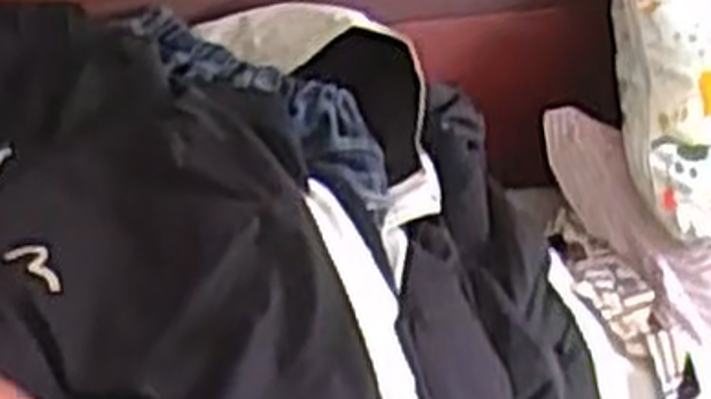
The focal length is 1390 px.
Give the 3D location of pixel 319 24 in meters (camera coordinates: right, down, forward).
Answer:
(-0.037, -0.181, 1.436)

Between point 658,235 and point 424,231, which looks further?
point 658,235

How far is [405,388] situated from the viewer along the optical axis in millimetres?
1112

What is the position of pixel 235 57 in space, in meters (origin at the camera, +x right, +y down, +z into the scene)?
(-0.123, -0.145, 1.416)

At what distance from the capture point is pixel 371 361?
1.109 m

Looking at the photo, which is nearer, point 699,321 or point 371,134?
point 371,134

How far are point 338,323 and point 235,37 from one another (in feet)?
1.468

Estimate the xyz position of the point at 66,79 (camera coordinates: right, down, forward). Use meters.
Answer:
(-0.278, -0.116, 1.335)

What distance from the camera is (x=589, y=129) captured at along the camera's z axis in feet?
5.368

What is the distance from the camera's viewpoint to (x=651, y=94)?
1.550 metres

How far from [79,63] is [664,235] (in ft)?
2.201

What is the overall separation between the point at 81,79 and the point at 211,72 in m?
0.140

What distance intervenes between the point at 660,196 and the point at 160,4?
58.5cm

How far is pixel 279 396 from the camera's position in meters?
1.039

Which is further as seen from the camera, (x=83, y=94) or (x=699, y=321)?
(x=699, y=321)

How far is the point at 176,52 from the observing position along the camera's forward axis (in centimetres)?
140.2

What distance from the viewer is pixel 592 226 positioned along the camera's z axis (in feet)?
5.320

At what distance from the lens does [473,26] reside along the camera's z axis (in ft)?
5.491

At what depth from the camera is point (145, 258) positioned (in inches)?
46.19

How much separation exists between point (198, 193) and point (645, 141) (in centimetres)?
59.8

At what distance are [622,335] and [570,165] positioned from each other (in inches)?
10.40
